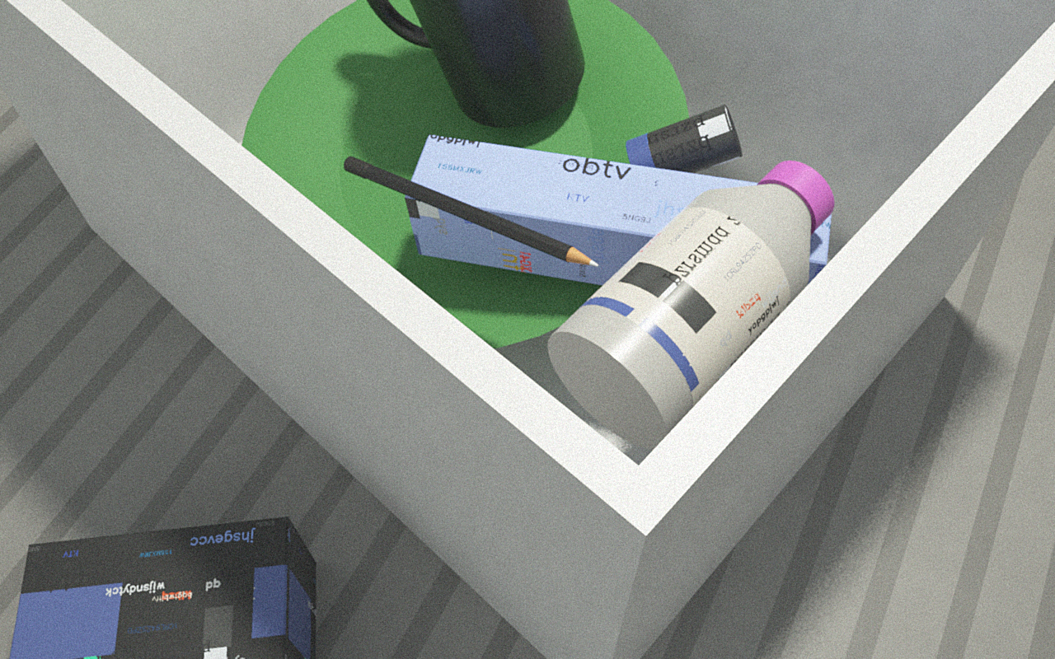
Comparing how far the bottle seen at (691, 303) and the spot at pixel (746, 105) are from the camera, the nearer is the bottle seen at (691, 303).
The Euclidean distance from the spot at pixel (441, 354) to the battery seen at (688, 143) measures 0.225m.
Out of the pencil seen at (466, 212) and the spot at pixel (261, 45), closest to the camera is the pencil seen at (466, 212).
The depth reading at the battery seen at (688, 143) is 0.446m.
